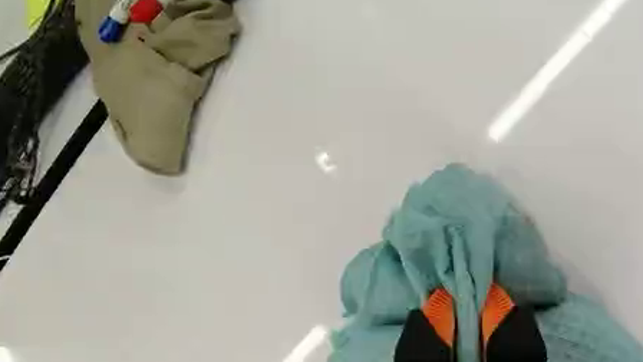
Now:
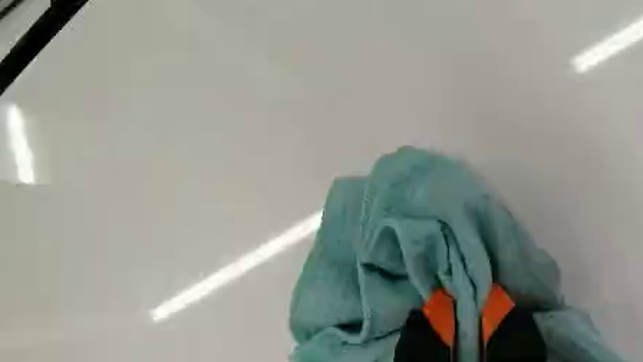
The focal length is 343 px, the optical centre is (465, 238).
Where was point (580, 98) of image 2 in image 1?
[299, 268]
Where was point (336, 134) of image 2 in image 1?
[159, 337]
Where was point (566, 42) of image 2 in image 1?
[284, 234]
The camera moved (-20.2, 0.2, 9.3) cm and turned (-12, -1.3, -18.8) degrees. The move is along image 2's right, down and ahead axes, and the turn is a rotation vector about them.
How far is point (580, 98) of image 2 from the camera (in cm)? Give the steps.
Same point in image 1: (299, 268)
Lens distortion: small
With the camera's turn undone = (299, 268) rotated by (12, 1.3, 18.8) degrees = (316, 143)
Shift in x = 316 - 580 = -264 px
Pixels from centre = 316 - 465 = -149 px
Depth = (focal length * move right - pixels from centre * move ahead) / shift = (343 * (-20.2) - (-149) * 9.3) / (-264) = (-6928.6 - (-1385.7)) / (-264) = -5542.9 / (-264) = 21.0 cm
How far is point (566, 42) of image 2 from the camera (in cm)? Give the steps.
Same point in image 1: (284, 234)
Lens distortion: small
With the camera's turn undone = (284, 234) rotated by (12, 1.3, 18.8) degrees = (309, 103)
Shift in x = 309 - 566 = -257 px
Pixels from centre = 309 - 465 = -156 px
Depth = (focal length * move right - pixels from centre * move ahead) / shift = (343 * (-20.2) - (-156) * 9.3) / (-257) = (-6928.6 - (-1450.8)) / (-257) = -5477.8 / (-257) = 21.3 cm
